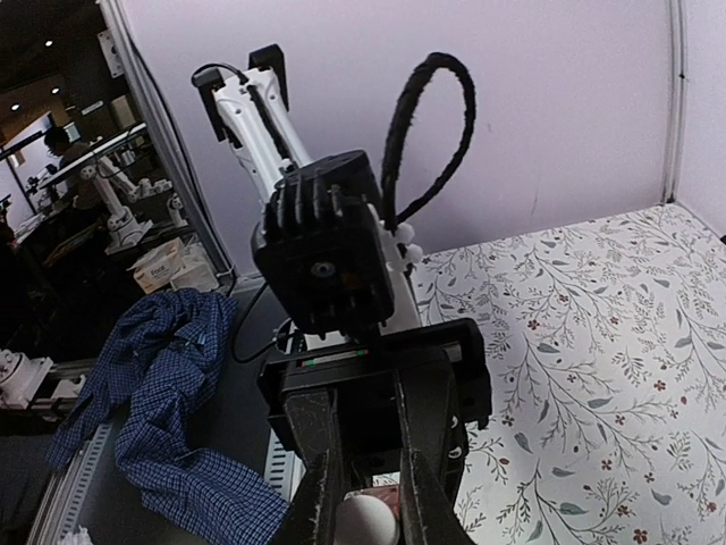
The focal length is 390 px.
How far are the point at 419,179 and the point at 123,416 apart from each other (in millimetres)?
698

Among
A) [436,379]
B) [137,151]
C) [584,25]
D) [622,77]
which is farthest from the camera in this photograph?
[137,151]

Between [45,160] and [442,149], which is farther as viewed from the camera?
[45,160]

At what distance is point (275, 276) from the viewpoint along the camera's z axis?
0.371ft

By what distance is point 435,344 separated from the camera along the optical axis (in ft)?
0.535

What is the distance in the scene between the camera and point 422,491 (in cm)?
7.2

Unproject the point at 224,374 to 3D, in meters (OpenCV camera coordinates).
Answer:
(-0.233, 0.172, 0.599)

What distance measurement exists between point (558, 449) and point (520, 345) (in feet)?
0.547

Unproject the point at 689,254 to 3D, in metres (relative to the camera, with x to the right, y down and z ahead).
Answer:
(0.584, -0.028, 0.526)

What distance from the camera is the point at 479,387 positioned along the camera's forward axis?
6.34 inches

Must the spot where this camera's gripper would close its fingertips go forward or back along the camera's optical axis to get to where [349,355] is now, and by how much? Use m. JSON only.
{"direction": "forward", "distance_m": 0.067}

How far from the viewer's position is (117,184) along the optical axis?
1.082m

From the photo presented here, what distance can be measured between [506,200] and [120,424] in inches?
33.13

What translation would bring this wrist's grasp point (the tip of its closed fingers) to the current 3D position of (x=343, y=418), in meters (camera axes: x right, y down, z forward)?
(-0.010, 0.005, 0.049)

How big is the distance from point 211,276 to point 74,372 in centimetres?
40.0

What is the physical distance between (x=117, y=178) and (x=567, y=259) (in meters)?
1.282

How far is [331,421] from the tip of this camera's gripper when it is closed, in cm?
4.2

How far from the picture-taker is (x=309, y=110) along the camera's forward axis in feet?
2.080

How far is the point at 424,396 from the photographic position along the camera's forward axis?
0.132 meters

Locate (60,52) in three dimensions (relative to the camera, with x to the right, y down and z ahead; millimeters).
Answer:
(-645, -462, 552)

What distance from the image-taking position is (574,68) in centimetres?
57.2

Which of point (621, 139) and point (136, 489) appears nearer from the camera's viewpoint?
point (136, 489)

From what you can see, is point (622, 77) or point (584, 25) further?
point (622, 77)

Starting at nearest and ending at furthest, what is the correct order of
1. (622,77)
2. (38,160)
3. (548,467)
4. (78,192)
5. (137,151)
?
(548,467), (622,77), (137,151), (78,192), (38,160)

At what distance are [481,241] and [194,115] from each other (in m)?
0.623

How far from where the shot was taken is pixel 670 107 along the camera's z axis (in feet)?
1.924

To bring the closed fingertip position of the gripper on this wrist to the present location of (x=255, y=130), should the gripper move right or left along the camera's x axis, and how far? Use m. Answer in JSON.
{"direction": "left", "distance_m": 0.097}
